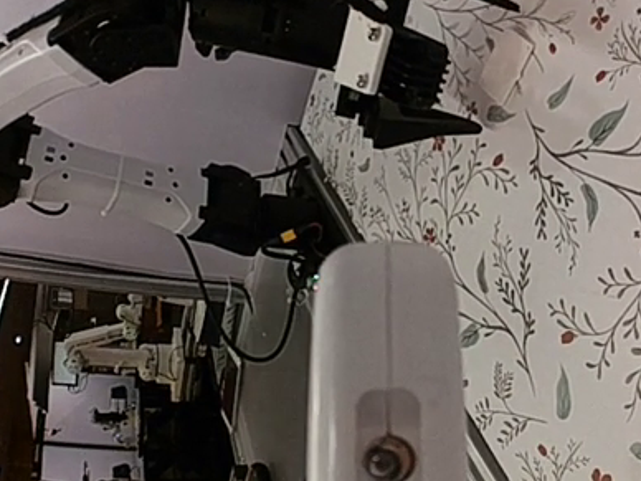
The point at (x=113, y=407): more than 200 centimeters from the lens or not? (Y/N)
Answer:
Y
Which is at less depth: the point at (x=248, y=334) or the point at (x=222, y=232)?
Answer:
point at (x=222, y=232)
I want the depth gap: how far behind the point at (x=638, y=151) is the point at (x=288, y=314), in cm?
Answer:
48.6
